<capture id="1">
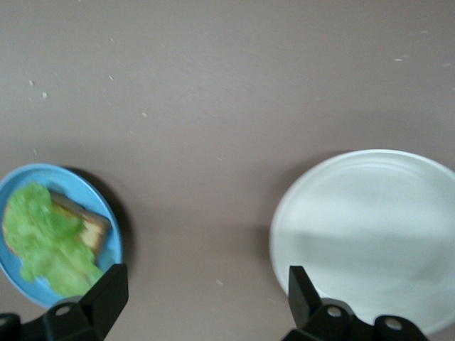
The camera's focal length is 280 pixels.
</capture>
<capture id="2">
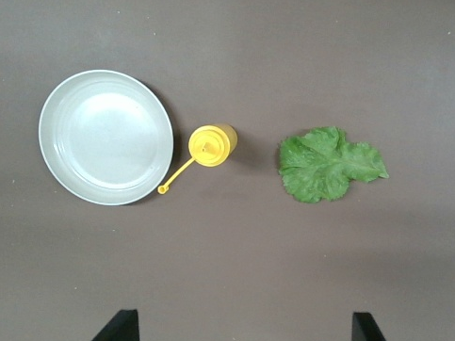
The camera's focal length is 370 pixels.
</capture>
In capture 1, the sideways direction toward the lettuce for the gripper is left.
